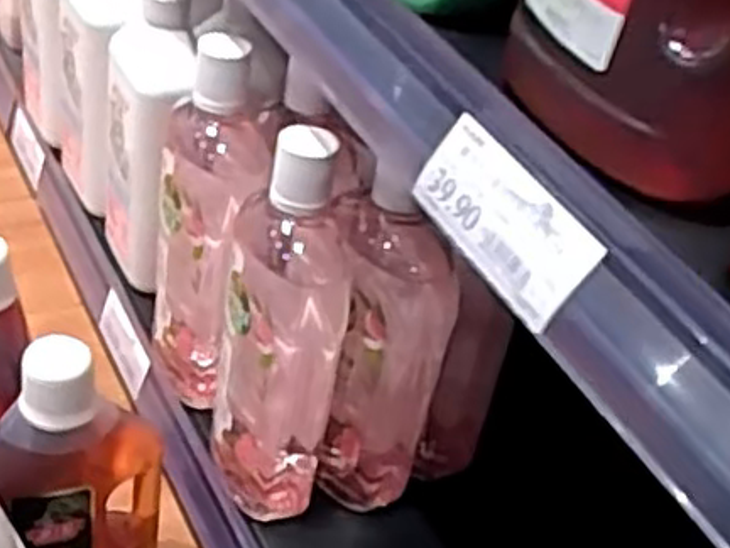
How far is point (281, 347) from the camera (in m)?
0.614
